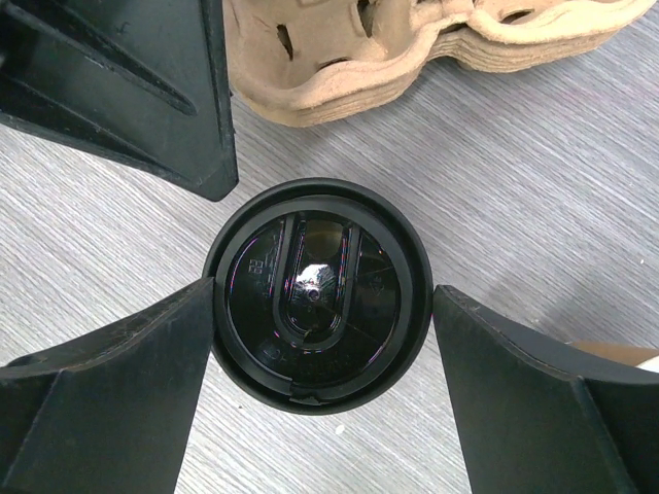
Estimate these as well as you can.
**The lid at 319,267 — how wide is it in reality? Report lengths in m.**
0.078 m

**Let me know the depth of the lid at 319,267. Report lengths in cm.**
14.6 cm

